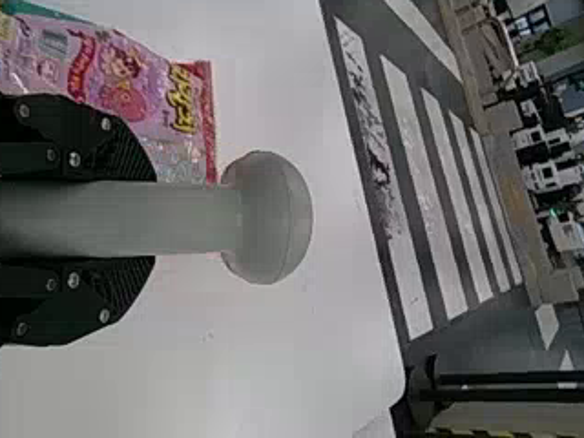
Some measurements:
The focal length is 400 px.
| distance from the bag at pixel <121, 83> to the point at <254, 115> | 22.1 cm. |
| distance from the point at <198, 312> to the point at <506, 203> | 671.0 cm. |
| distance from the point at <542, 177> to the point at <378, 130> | 679.8 cm. |
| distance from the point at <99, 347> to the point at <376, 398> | 39.9 cm. |
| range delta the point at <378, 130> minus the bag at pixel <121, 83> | 261.2 cm. |
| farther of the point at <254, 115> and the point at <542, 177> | The point at <542, 177>. |
